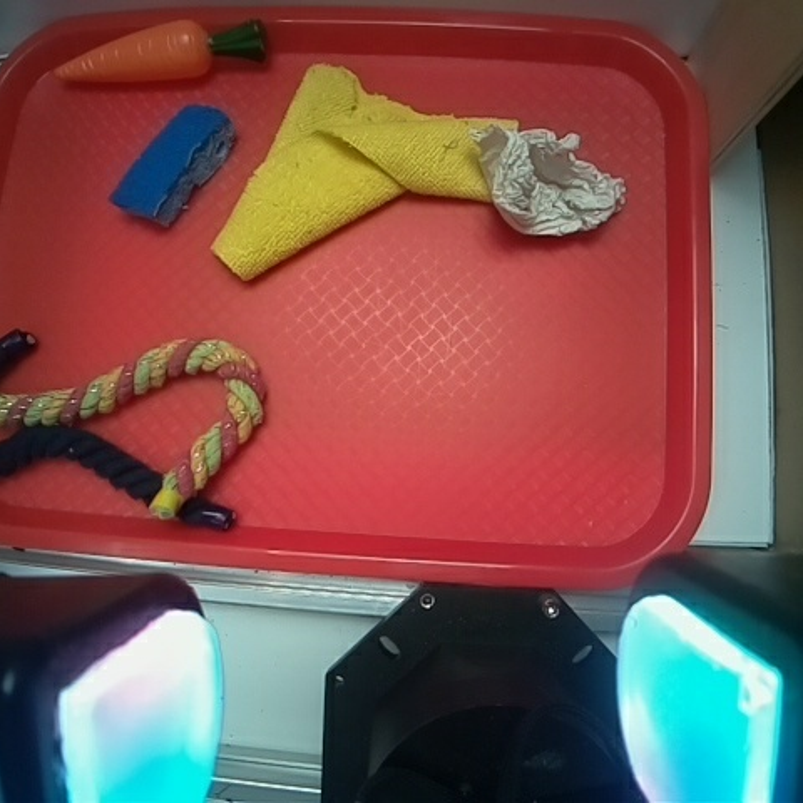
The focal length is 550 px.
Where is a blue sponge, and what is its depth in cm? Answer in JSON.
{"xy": [174, 163], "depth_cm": 28.7}
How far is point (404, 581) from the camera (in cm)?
28.8
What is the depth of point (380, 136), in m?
0.284
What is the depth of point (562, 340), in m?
0.295
